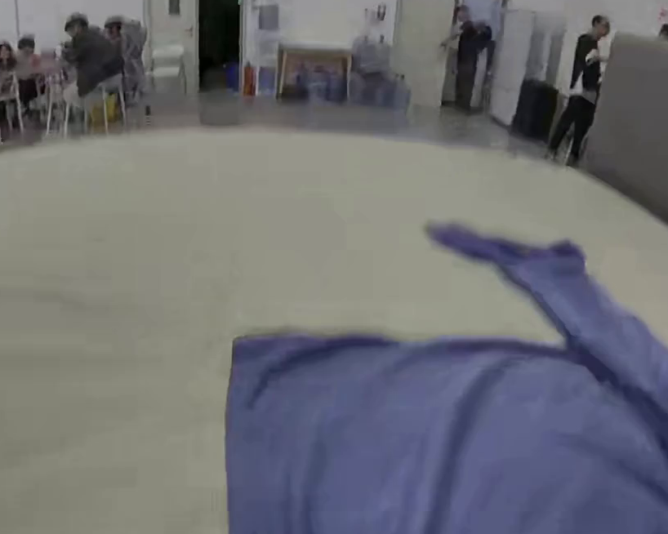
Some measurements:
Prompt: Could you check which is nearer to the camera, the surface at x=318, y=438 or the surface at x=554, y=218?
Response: surface at x=318, y=438

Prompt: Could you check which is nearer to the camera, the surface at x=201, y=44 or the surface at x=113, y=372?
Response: surface at x=113, y=372

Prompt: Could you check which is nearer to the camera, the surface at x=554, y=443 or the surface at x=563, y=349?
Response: surface at x=554, y=443

